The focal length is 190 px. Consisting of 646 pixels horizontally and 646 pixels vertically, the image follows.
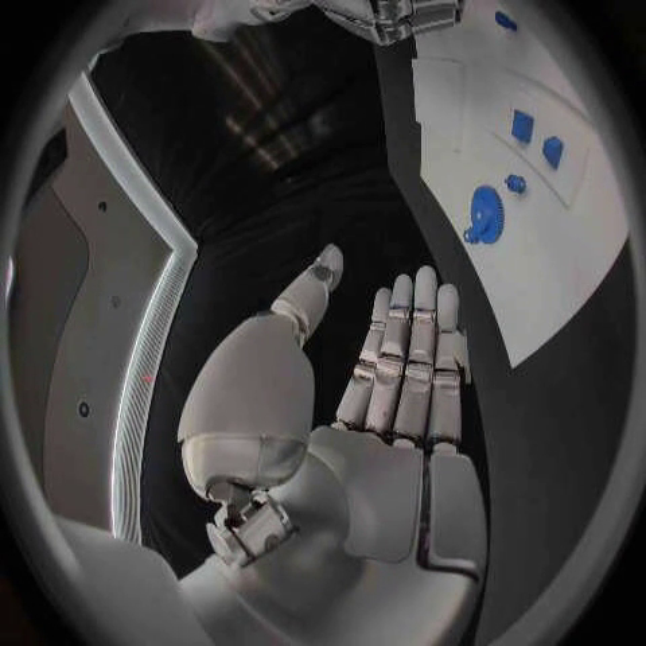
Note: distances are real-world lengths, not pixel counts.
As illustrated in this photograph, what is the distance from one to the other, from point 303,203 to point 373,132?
1.785ft

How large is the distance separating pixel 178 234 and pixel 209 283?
828 millimetres

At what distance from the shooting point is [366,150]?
2.920 feet

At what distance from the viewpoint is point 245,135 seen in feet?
2.67

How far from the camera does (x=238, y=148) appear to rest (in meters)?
0.88

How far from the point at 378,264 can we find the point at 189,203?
5.415 feet

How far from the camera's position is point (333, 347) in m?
0.68

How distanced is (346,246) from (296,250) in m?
0.28

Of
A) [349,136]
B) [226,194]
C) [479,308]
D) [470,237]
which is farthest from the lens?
[226,194]

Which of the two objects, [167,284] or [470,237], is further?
[167,284]

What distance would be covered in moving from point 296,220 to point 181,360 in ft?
3.78

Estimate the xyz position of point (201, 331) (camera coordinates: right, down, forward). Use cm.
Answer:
(-85.1, 4.5, 108.3)

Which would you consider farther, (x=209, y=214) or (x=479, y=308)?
(x=209, y=214)

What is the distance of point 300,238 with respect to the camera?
0.96m

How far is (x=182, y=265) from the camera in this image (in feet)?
4.82

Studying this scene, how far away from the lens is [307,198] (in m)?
1.06

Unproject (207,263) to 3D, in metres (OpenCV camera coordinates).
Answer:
(-1.024, -0.420, 1.368)

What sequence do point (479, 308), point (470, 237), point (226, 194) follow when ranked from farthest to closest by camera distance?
point (226, 194) > point (479, 308) > point (470, 237)

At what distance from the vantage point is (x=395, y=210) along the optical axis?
783 millimetres

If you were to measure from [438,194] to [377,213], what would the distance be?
1.986 feet

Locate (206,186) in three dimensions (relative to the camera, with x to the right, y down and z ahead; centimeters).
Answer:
(-92.9, -85.4, 110.0)

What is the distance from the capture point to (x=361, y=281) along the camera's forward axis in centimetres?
73.6

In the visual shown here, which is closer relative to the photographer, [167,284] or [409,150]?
[409,150]
